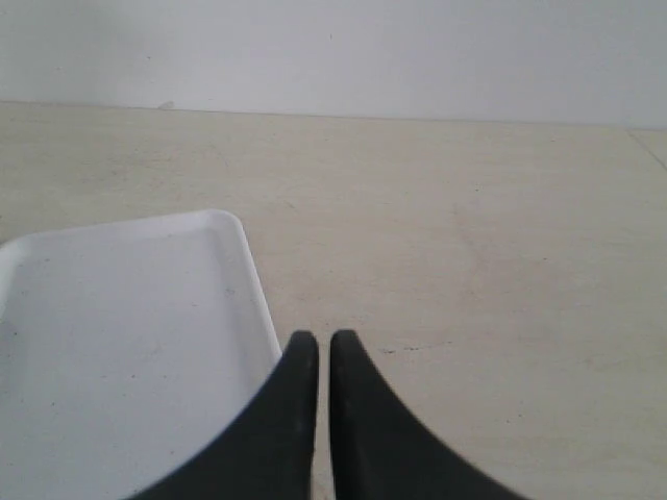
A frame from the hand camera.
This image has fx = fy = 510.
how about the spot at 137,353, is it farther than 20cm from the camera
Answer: yes
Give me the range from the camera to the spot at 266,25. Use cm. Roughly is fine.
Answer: The spot at 266,25 sits about 61cm away.
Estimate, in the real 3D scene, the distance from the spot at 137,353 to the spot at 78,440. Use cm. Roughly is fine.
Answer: approx 6cm
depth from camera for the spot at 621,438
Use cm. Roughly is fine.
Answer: Around 31cm.
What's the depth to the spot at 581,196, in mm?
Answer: Estimated at 534mm.
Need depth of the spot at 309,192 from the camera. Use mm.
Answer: Close to 519mm.
